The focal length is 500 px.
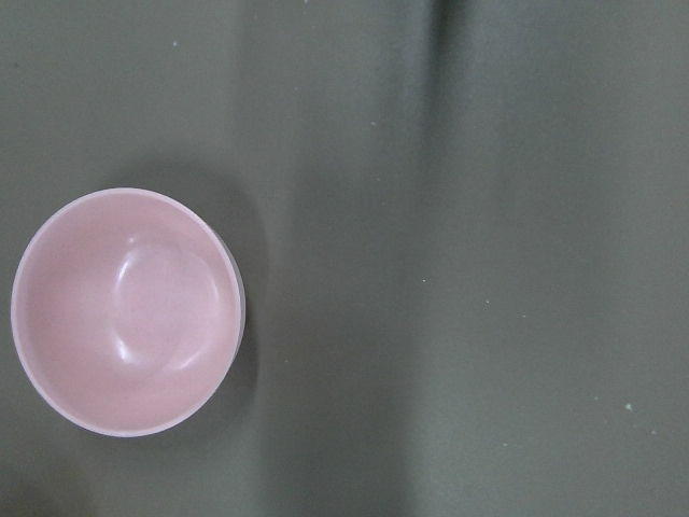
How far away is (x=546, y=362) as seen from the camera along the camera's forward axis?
0.969 ft

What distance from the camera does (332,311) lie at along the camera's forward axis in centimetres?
31.3

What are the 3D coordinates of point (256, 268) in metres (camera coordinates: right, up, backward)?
(-0.058, -0.008, -0.321)

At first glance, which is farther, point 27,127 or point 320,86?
point 27,127

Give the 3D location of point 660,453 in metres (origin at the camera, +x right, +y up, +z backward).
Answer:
(0.181, -0.114, -0.286)

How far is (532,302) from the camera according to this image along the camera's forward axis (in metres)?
0.30

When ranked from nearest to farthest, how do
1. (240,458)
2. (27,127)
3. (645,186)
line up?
1. (645,186)
2. (240,458)
3. (27,127)

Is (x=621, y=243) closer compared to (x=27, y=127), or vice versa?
(x=621, y=243)

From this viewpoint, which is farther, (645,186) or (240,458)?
(240,458)

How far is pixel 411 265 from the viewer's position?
30.7 centimetres

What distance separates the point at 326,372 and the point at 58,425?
0.19 metres

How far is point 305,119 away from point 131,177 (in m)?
0.12

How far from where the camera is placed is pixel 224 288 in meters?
0.32

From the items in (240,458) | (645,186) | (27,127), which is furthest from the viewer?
(27,127)

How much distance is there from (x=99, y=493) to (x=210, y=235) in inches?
7.96

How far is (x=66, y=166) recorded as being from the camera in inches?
13.38

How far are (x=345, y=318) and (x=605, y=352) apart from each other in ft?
0.51

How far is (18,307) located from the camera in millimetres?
282

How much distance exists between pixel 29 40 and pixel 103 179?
0.373 feet

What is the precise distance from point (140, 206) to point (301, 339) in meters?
0.12

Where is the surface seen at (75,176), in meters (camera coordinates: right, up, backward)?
(-0.184, 0.055, -0.339)

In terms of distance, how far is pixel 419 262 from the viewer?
1.005ft

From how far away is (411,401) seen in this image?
30.5cm
